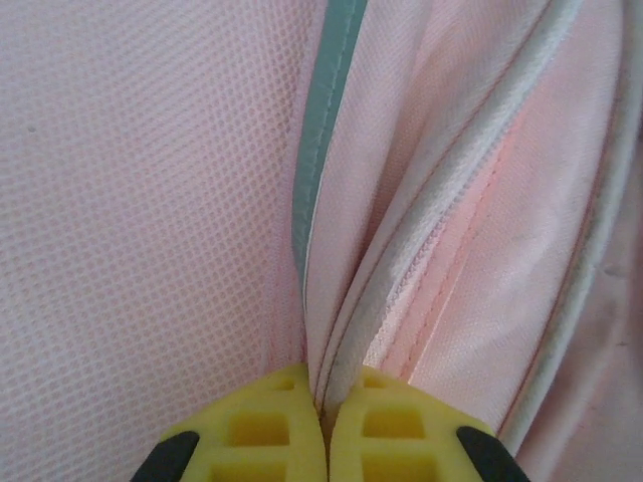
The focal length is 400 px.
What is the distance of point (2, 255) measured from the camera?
91 mm
